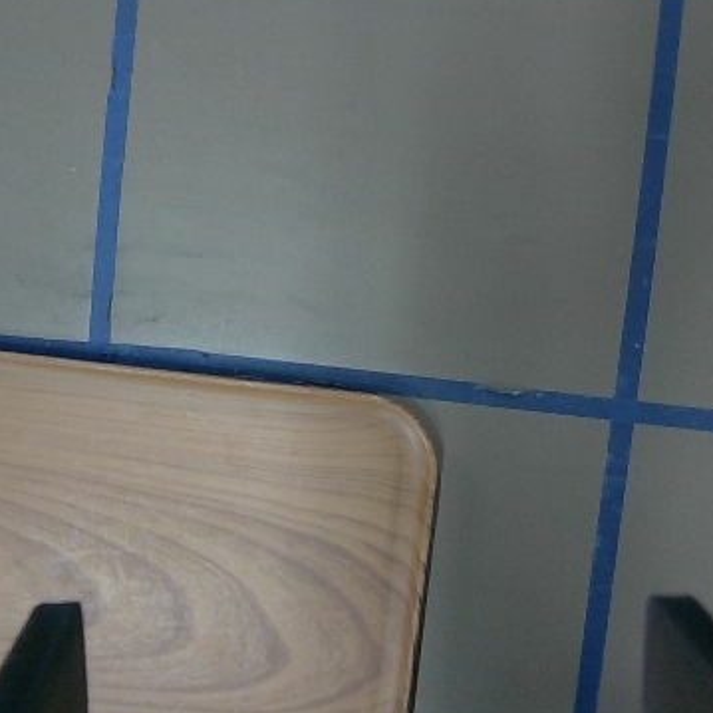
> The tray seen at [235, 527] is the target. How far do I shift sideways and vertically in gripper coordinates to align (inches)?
It's 1.5 inches left and 3.3 inches down.
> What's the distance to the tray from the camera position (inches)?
About 17.2 inches from the camera.
